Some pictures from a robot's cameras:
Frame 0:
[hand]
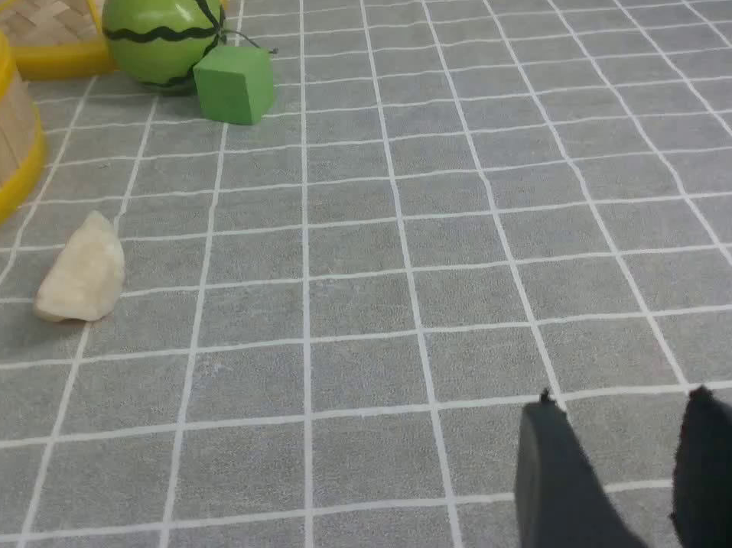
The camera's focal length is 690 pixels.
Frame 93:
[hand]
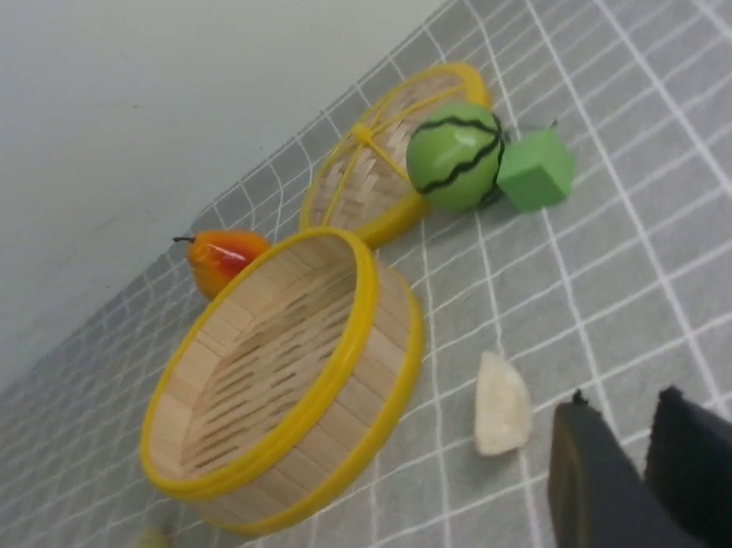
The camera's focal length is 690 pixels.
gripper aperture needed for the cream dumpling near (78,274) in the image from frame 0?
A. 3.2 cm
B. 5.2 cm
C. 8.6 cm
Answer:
A. 3.2 cm
